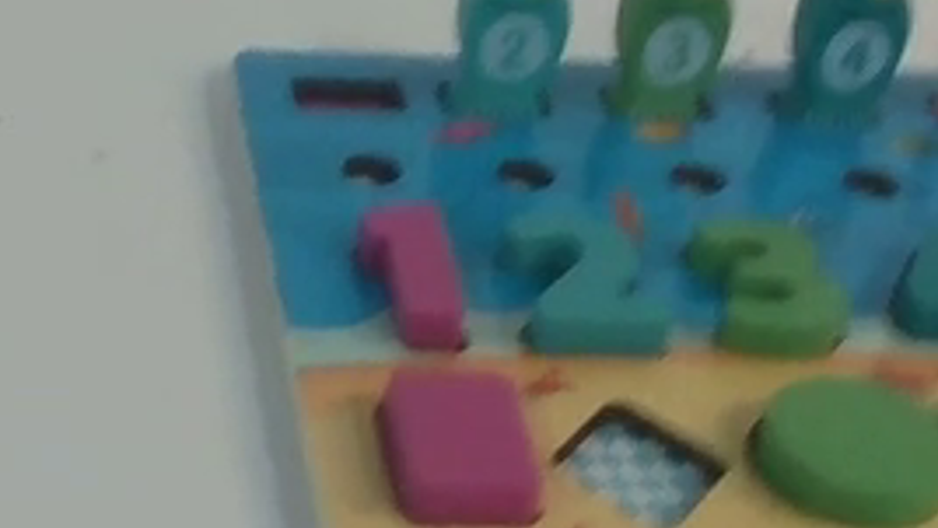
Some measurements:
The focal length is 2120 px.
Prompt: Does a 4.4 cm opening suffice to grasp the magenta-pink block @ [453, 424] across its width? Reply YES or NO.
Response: YES

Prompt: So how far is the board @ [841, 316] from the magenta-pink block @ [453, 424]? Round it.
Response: Best guess: 9 cm.

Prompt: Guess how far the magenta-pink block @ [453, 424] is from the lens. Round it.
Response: The camera is 37 cm from the magenta-pink block @ [453, 424].

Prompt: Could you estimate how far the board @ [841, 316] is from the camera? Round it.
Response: That's 41 cm.

